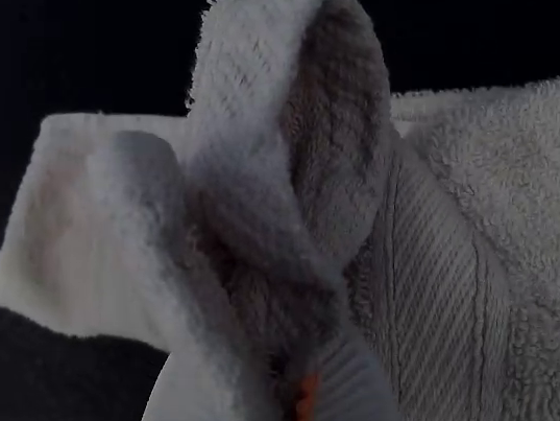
Prompt: Which of the spot at x=50, y=296 and the spot at x=548, y=166 is at the greater distance from the camera?
Options: the spot at x=50, y=296 | the spot at x=548, y=166
Response: the spot at x=50, y=296

Prompt: How far from the camera would you say the spot at x=29, y=293 is?
Options: 10.8 cm | 21.2 cm
Response: 21.2 cm

Prompt: What is the Euclidean distance between the spot at x=29, y=293 and the spot at x=7, y=177?
Options: 6.6 cm | 13.7 cm | 59.5 cm | 28.5 cm
Response: 13.7 cm

Prompt: Of the two, the spot at x=455, y=117 and the spot at x=7, y=177, which one is farther back?
Options: the spot at x=7, y=177 | the spot at x=455, y=117
Response: the spot at x=7, y=177

Prompt: Taking depth into account, what's the distance between the spot at x=548, y=166 and the spot at x=455, y=117?
Options: 12.8 cm | 3.4 cm | 6.6 cm
Response: 3.4 cm

Prompt: Depth reading at the spot at x=14, y=238?
Options: 69.6 cm | 38.4 cm | 21.2 cm | 125.9 cm
Response: 21.2 cm

Prompt: what depth is the spot at x=273, y=382 at
Options: 19.9 cm | 45.3 cm | 30.0 cm | 13.2 cm
Response: 13.2 cm

Prompt: Taking depth into account, what's the distance between the spot at x=50, y=296 and the spot at x=14, y=238?
Options: 1.4 cm | 2.8 cm | 10.9 cm | 5.5 cm
Response: 2.8 cm

